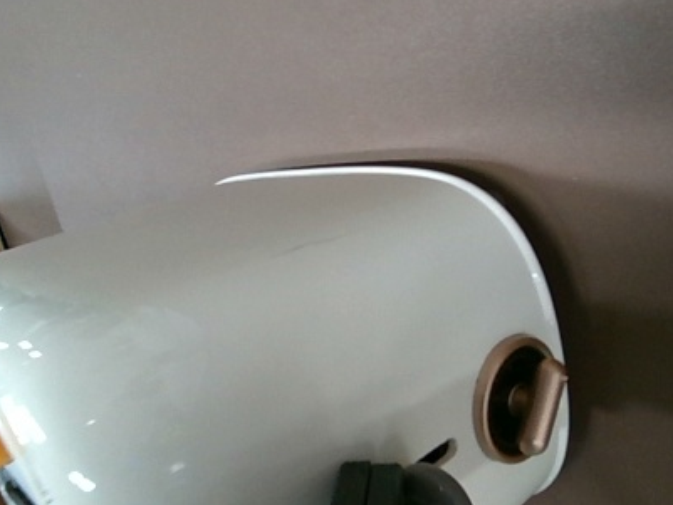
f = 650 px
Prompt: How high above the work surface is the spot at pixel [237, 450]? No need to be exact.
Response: About 127 mm

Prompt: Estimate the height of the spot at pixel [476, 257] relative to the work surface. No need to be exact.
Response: About 38 mm

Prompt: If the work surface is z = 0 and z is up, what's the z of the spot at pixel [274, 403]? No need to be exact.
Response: About 115 mm

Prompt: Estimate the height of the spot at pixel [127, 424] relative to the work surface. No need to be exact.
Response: About 143 mm

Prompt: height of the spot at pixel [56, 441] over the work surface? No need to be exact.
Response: About 156 mm

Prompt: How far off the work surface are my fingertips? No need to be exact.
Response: About 102 mm

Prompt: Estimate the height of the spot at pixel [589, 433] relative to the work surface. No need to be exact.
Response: About 0 mm

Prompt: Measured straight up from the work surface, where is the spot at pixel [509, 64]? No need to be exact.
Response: About 0 mm

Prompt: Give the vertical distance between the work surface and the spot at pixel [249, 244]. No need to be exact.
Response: About 92 mm

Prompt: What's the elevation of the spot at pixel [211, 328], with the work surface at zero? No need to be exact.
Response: About 118 mm

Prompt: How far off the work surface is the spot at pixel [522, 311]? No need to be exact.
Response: About 29 mm

